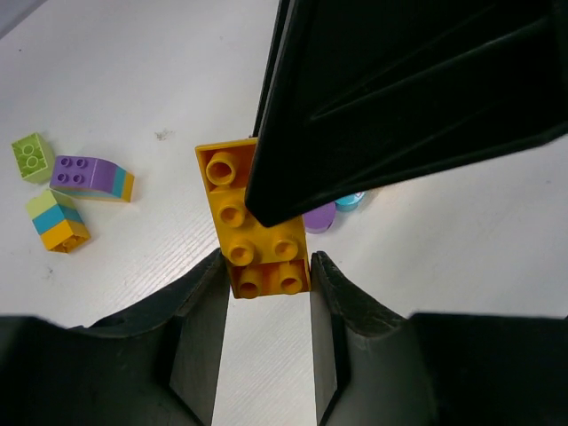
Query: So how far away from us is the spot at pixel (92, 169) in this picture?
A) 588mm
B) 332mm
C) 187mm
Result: B)
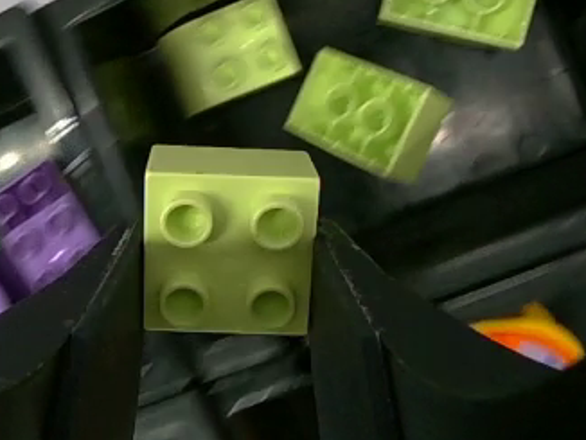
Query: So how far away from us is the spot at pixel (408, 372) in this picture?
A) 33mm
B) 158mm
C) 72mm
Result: C)
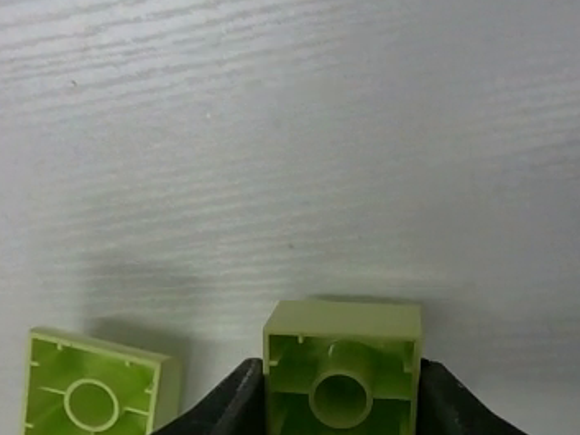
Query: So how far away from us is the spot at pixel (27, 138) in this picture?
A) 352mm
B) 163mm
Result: B)
